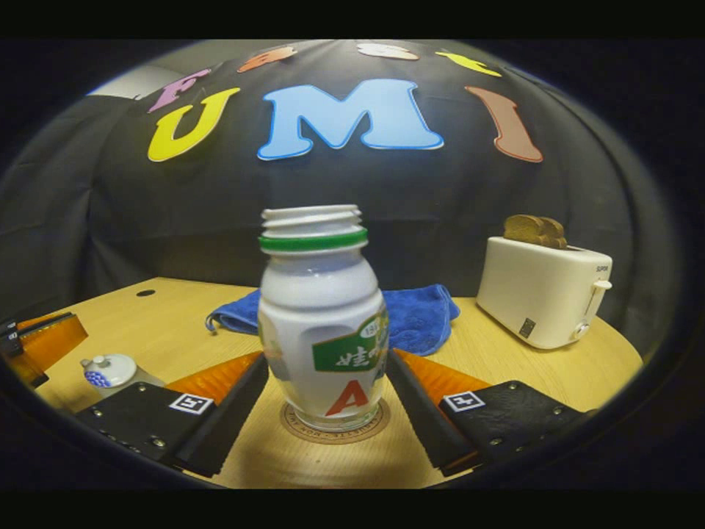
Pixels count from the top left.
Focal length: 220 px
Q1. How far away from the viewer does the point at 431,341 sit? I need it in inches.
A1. 9.8 inches

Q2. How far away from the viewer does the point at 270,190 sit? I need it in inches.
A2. 16.2 inches

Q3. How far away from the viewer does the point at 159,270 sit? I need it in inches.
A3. 19.9 inches

